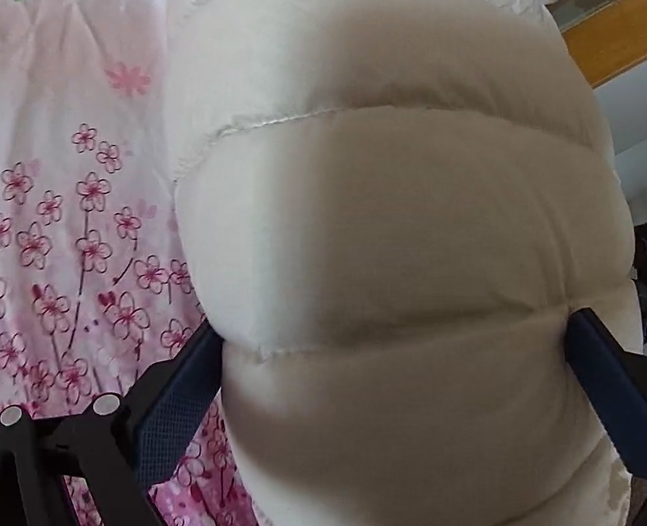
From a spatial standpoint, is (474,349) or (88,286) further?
(88,286)

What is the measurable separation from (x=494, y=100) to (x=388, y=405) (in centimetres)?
8.0

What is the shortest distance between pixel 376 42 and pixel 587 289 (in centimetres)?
9.2

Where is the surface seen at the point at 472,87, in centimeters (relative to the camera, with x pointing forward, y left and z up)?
(8.9, -3.7, 4.4)

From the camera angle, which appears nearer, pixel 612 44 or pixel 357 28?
pixel 357 28

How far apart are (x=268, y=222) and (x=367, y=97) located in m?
0.035

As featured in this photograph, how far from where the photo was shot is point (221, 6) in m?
0.090

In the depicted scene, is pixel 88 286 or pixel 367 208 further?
pixel 88 286

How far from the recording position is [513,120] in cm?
9.3

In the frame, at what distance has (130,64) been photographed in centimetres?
14.9

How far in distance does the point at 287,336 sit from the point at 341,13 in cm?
7.5

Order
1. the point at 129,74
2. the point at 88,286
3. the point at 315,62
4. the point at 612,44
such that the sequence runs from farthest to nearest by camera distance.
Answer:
the point at 612,44
the point at 129,74
the point at 88,286
the point at 315,62

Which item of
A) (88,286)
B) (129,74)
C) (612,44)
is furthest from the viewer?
(612,44)

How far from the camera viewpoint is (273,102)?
84 millimetres

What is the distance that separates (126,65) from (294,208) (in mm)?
130

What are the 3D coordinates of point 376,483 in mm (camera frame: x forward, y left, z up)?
(81, -9, -51)

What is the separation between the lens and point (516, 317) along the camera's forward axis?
0.089 metres

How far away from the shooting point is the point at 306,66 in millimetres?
82

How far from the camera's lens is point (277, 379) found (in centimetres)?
8.6

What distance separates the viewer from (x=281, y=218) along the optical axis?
8.2 centimetres

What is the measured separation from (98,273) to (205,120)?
0.233ft

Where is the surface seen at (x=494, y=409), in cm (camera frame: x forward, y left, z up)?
(8.4, -3.8, -3.6)

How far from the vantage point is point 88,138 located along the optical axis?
0.430 feet
